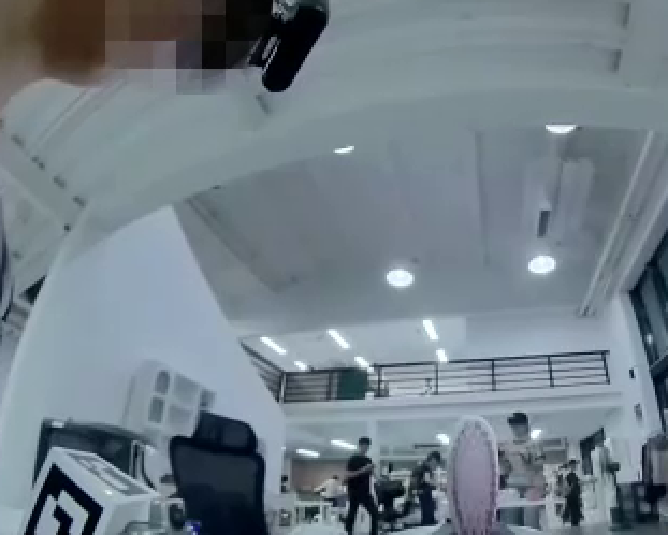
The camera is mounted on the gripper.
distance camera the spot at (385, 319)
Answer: 727 cm
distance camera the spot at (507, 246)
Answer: 592 cm
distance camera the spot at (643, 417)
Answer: 330 cm
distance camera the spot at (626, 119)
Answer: 115 cm
